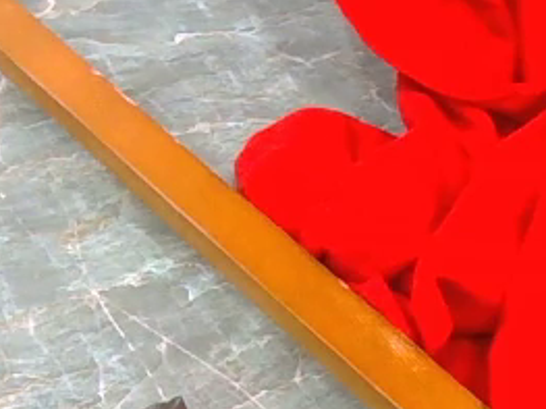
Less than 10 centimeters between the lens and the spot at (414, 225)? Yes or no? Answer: no
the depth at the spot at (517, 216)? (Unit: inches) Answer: about 10.4 inches
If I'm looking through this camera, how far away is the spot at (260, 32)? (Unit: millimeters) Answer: about 394 millimeters
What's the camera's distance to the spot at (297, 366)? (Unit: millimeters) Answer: about 271 millimeters
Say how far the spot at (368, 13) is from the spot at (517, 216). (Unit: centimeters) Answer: about 10.4 centimeters
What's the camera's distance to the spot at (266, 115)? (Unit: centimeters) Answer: about 35.6 centimeters
